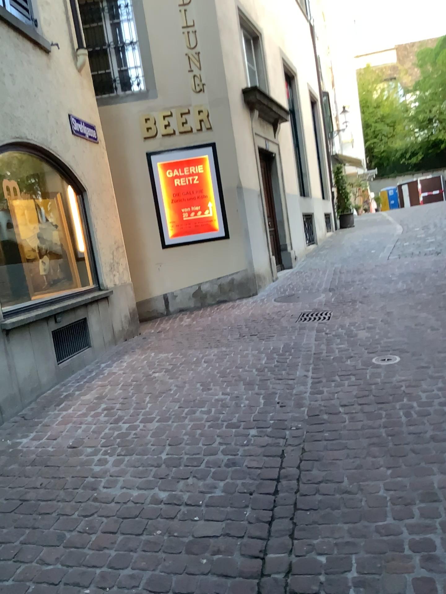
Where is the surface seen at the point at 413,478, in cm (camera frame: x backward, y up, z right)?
(-225, -85, 87)

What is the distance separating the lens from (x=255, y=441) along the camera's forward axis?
9.31ft

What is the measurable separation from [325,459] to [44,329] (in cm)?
268

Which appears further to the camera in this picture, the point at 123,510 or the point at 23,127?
the point at 23,127

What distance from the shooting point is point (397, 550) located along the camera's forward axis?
184 centimetres

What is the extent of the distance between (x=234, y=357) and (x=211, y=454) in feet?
6.04

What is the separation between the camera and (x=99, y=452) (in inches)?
114

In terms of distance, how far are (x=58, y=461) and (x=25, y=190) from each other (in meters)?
2.51

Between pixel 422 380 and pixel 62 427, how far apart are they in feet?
7.93

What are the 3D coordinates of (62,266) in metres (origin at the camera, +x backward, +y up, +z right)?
(-4.81, 0.23, -1.54)

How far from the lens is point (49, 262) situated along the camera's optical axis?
4.60m

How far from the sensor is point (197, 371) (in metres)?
4.24

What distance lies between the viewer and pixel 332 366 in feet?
12.9

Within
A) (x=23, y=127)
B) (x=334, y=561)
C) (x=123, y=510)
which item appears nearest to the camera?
(x=334, y=561)

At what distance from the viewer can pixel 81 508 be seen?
2.36 m

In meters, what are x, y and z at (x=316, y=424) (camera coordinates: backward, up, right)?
(-2.95, -0.80, 0.56)

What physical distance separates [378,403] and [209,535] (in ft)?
4.87

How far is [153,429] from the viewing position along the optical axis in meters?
3.14

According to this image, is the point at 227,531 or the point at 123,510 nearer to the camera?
the point at 227,531

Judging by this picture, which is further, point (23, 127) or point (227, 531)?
point (23, 127)

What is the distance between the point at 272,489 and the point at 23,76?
3.99 m

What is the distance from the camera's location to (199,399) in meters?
3.58

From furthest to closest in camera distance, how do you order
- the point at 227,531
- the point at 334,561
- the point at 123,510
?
1. the point at 123,510
2. the point at 227,531
3. the point at 334,561
